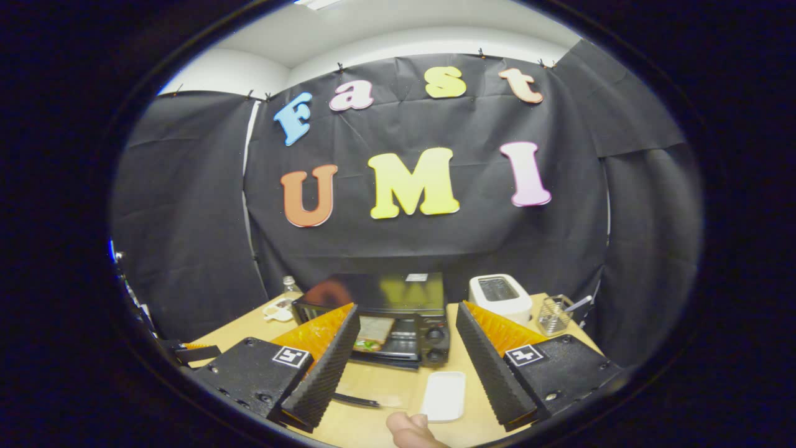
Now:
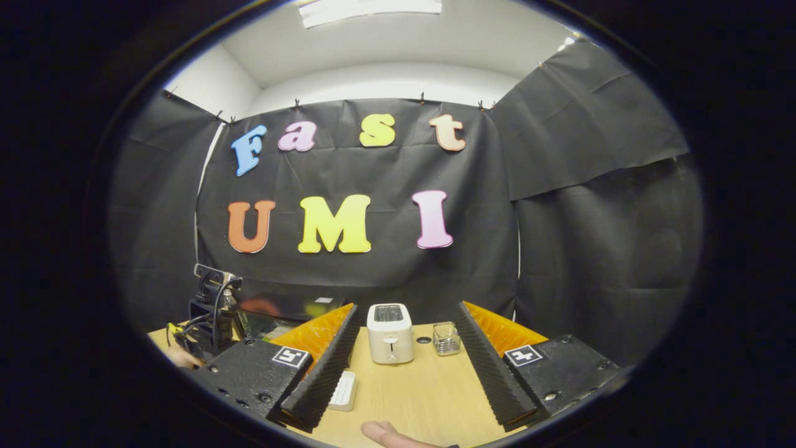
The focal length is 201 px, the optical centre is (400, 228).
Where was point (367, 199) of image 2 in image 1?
[448, 152]
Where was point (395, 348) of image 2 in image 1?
hidden
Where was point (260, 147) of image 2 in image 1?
[309, 112]
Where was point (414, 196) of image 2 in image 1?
[502, 148]
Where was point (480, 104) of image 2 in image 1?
[541, 62]
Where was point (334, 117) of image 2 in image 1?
[390, 73]
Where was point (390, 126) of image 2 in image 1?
[458, 77]
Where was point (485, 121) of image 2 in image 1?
[552, 78]
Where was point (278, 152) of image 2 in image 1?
[332, 114]
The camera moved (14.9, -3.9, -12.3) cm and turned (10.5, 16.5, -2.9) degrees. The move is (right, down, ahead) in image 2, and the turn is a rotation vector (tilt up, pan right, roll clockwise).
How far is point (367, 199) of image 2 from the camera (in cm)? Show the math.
Match in image 1: (448, 152)
Lens distortion: too large to triangulate
Depth by eye ≈ 95.0 cm
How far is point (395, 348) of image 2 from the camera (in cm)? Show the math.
Match in image 1: hidden, so can't triangulate
Depth by eye ≈ 45.5 cm
